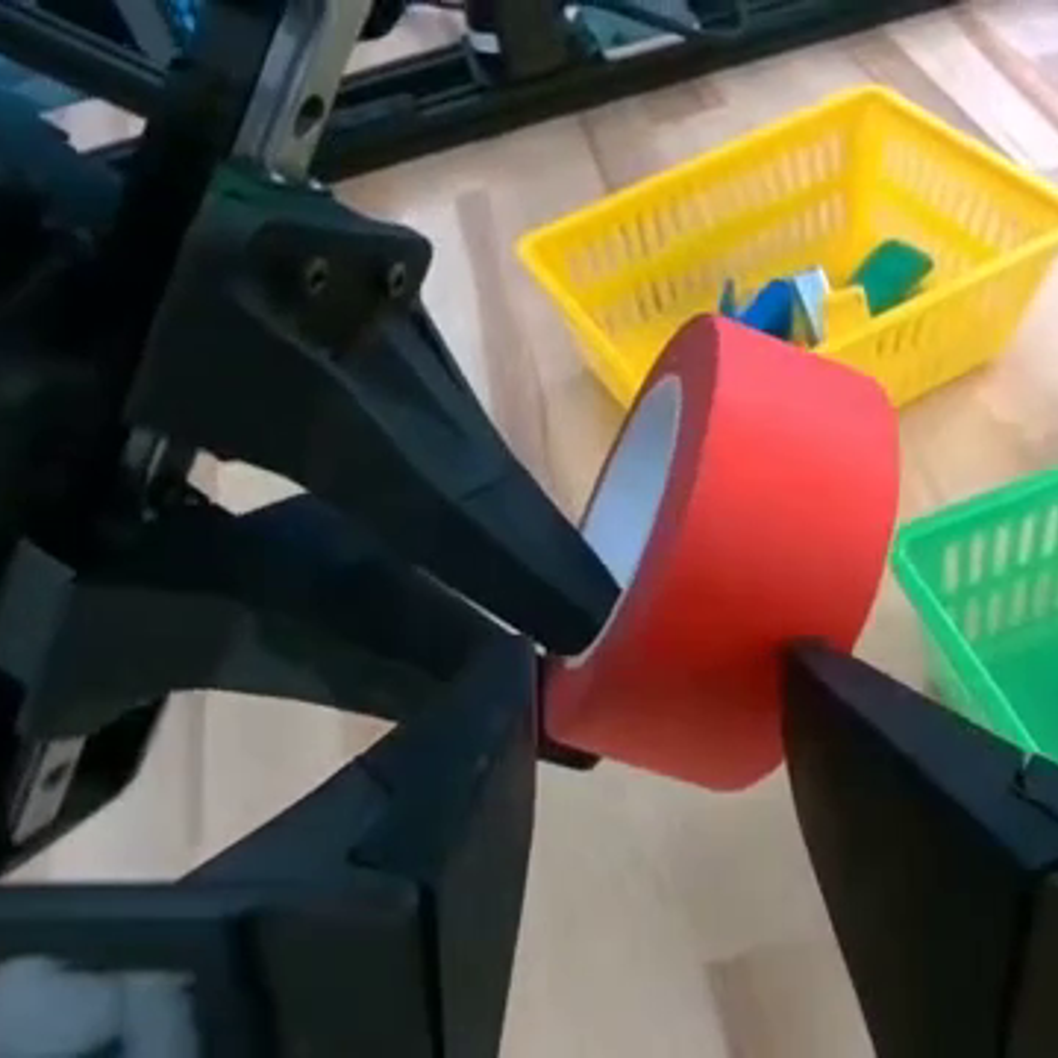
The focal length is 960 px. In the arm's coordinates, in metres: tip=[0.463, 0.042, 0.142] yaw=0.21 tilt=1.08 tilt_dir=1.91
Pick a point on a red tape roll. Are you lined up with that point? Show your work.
Red tape roll: at (742, 509)
Going straight down, the gripper lands at: (698, 742)
Error right in the image ≈ 0.009 m
Error up in the image ≈ 0.015 m
Image right, in the arm's axes = (cos(yaw), sin(yaw)) = (cos(0.21), sin(0.21)) = (0.978, 0.208)
Image up, in the arm's axes = (-sin(yaw), cos(yaw)) = (-0.208, 0.978)
Move = error right · image right + error up · image up = 0.009 · (0.978, 0.208) + 0.015 · (-0.208, 0.978) = (0.006, 0.017) m
Goal = tip + move = (0.463, 0.042) + (0.006, 0.017) = (0.469, 0.059) m
Distance to move = √(0.006² + 0.017²) = 0.018 m
Lined up (within 0.02 m)? 0.018 < 0.02, so yes
